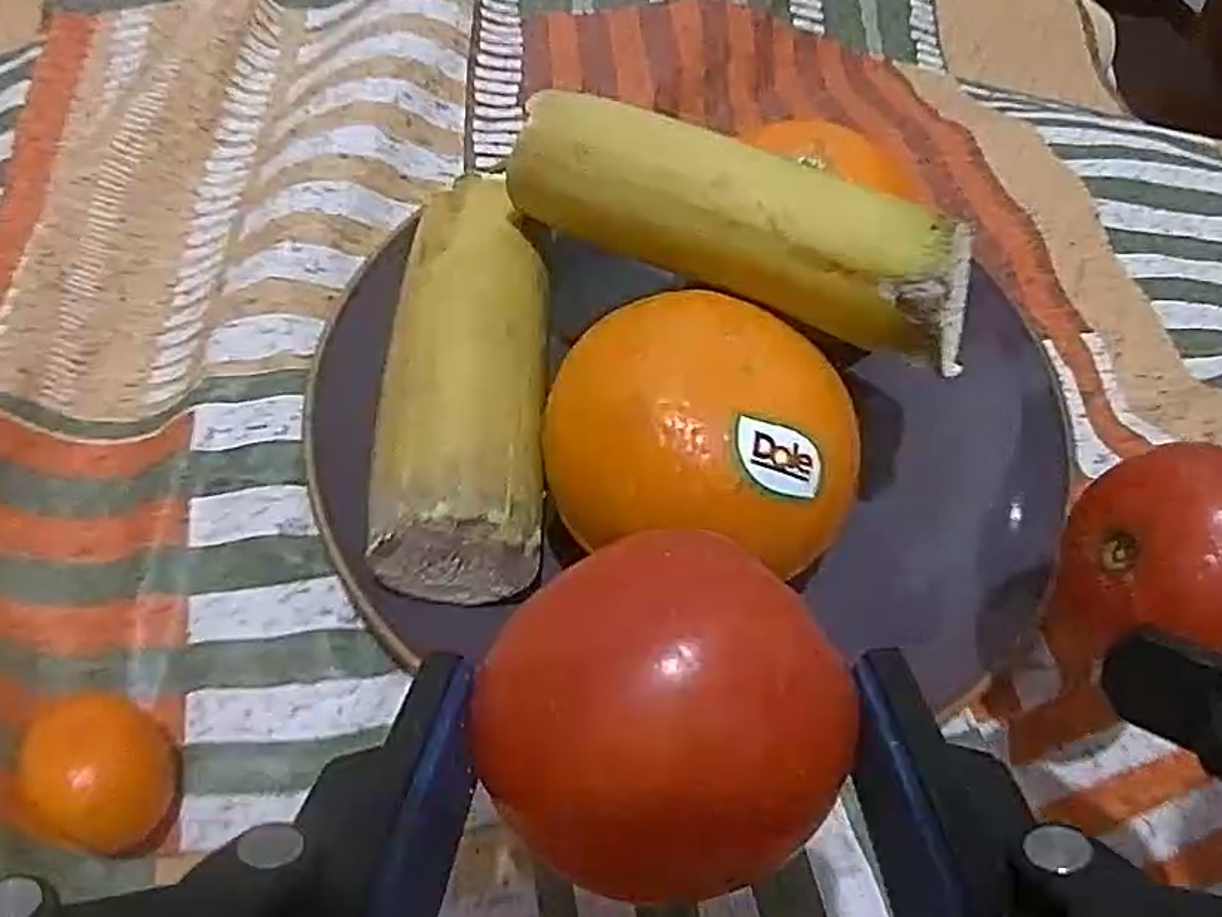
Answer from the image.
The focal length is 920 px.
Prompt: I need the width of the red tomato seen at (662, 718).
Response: 4.3 cm.

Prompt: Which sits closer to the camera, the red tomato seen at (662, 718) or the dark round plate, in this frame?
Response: The red tomato.

